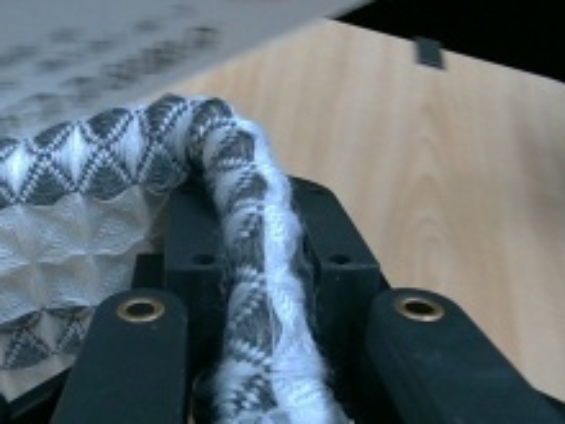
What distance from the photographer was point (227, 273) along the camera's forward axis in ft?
0.289

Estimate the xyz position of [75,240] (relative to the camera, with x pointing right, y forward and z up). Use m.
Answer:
(-0.046, 0.120, -0.006)

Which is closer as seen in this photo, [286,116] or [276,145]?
[276,145]

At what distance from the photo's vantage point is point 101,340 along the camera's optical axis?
66mm

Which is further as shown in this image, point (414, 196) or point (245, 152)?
point (414, 196)

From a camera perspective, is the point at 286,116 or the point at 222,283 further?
the point at 286,116

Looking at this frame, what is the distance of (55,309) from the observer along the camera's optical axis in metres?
0.130

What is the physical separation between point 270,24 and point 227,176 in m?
0.051

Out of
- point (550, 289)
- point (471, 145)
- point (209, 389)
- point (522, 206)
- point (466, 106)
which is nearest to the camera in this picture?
point (209, 389)

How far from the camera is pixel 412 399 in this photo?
2.52 inches

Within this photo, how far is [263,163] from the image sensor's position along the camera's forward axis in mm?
102

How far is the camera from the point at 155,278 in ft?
0.301

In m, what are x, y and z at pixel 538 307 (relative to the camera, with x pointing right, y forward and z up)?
(0.109, 0.253, -0.041)

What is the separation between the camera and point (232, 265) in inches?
3.50

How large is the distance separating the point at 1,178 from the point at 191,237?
0.050m

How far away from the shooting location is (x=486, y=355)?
0.069 metres

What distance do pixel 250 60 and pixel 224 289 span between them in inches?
11.96

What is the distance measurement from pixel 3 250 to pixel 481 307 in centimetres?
19.6

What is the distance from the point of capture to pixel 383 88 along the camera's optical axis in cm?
38.0

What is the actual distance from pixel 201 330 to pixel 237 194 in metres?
0.025

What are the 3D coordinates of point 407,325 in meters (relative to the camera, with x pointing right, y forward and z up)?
(0.016, 0.075, -0.015)

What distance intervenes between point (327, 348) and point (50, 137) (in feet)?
0.233

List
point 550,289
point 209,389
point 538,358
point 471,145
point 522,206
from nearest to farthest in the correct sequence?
1. point 209,389
2. point 538,358
3. point 550,289
4. point 522,206
5. point 471,145
